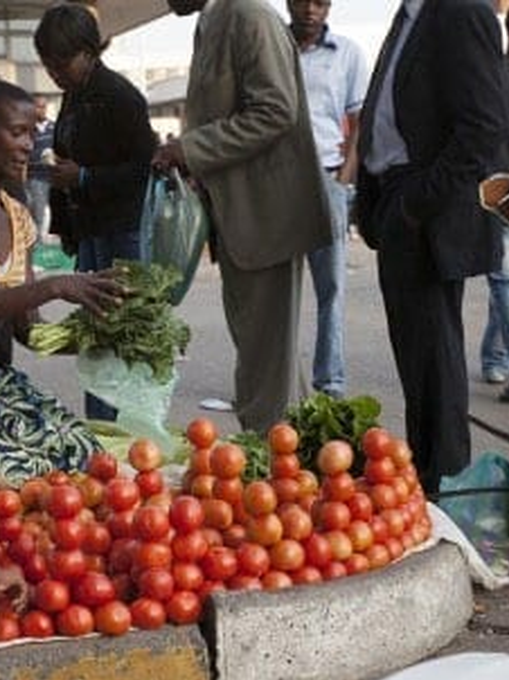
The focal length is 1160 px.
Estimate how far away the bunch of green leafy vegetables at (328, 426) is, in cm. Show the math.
Endpoints: (289, 423), (381, 423)
True size ≈ 28.2 cm
Size in the image = 381 − 289 = 92 px
Depth = focal length × true size ÷ size in the image = 1160 × 28.2 ÷ 92 = 355.6 cm
